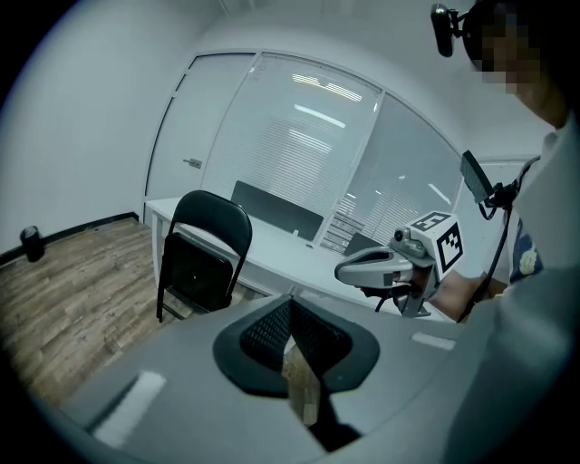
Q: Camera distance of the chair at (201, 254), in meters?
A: 0.574 m
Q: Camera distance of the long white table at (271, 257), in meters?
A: 0.693 m
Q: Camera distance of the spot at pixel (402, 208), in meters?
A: 1.022 m
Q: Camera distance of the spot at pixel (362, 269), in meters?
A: 0.166 m
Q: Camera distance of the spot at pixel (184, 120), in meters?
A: 1.010 m
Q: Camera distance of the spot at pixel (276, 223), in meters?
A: 1.149 m
